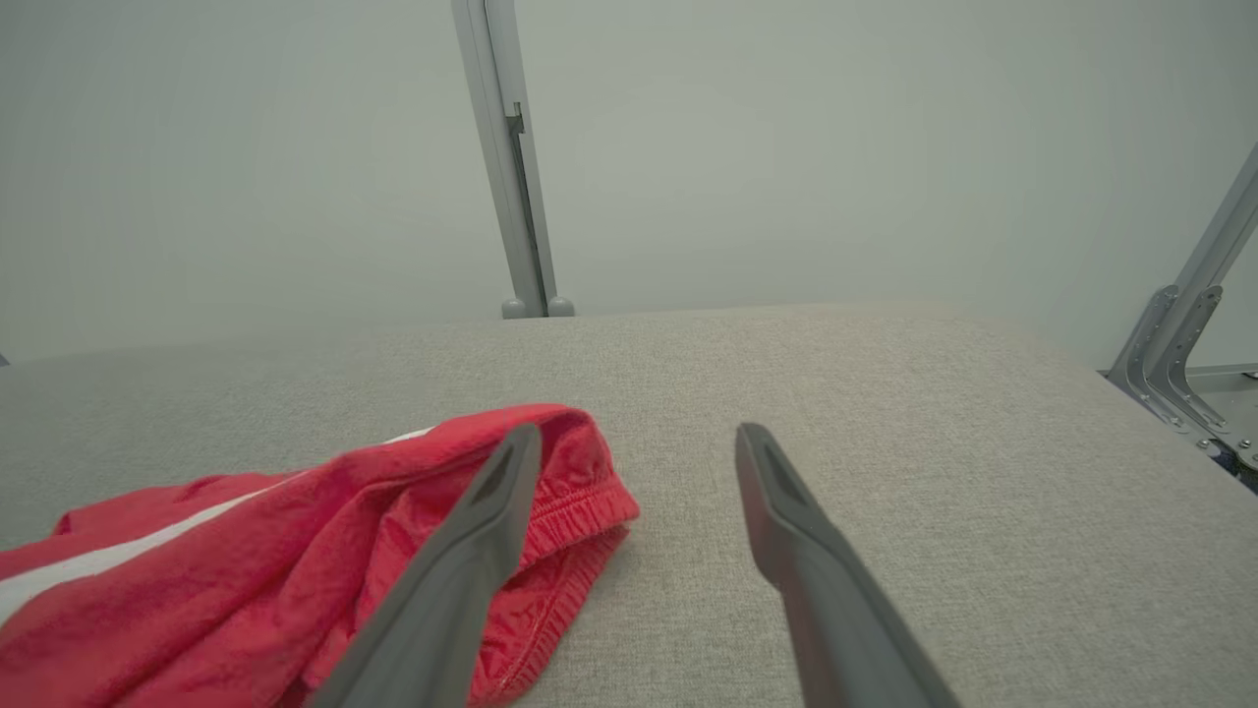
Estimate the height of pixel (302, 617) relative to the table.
0.051 metres
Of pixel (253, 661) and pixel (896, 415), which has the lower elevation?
pixel (896, 415)
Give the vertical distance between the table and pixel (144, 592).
0.058 metres
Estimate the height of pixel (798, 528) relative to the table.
0.123 metres
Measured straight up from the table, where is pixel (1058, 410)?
0.000 metres
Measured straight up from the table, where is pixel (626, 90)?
0.151 metres
